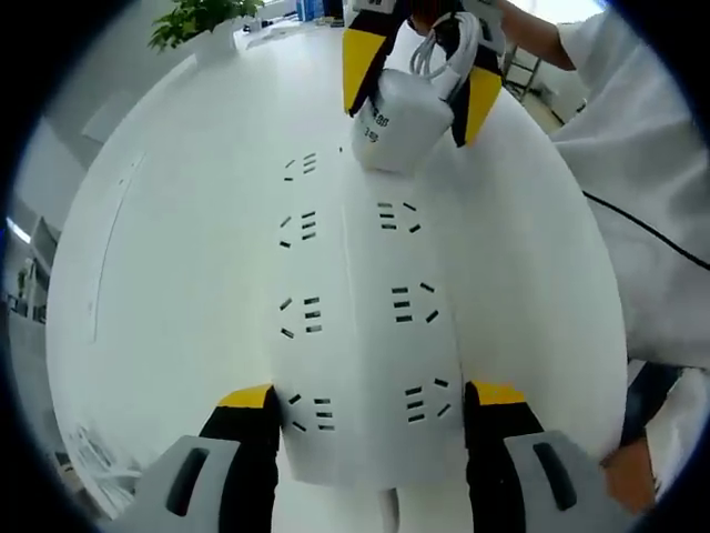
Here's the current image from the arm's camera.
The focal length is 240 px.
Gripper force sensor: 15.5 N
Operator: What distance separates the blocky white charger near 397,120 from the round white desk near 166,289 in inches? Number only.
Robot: 7.8
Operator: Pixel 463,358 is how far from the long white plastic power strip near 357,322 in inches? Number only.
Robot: 2.8
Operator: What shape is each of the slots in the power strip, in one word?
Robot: Rectangular
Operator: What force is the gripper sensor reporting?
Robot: The gripper sensor is reporting a force of 15.5 N.
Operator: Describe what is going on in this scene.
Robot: A gripper with yellow-tipped fingers is at either side of a white power strip on a white table. Another gripper at the top is holding a white plug-like block with a bundled cable. A person in a light-colored top is on the right, and a potted plant stands at the far edge of the table.
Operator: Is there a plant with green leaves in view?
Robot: Yes, near the top left.
